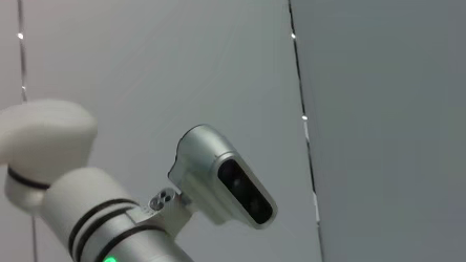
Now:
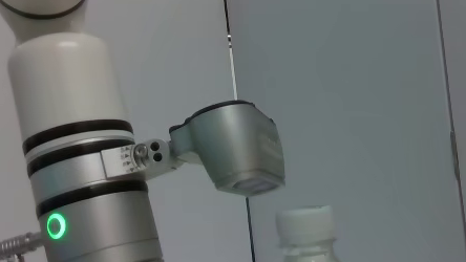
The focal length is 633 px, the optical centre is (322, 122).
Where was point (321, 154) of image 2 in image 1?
[400, 237]
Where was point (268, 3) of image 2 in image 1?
[343, 96]
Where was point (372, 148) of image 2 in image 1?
[451, 230]
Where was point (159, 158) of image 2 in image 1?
moved
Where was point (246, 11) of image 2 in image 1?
[322, 104]
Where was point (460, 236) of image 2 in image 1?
out of view
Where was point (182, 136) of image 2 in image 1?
moved
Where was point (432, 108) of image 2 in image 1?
out of view
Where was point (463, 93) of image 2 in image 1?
out of view
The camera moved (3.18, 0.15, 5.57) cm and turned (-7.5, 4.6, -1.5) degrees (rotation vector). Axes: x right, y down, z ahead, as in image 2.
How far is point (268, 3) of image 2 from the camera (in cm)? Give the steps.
In image 1: (343, 96)
Lens distortion: small
With the camera's turn undone = (343, 96) rotated by (7.5, -4.6, 1.5) degrees = (294, 12)
Disparity in x = 294 − 268 = 26 px
Pixels from centre = 294 − 322 = -28 px
Depth = (focal length × move right − pixels from centre × move ahead) ÷ disparity = (633 × 3.18 − (-28) × 5.57) ÷ 26 = (2012.94 − (-155.96)) ÷ 26 = 2168.9 ÷ 26 = 83.4 cm
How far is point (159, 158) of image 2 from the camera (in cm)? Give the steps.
In image 1: it moved, so can't triangulate
Depth by eye ≈ 33.7 cm
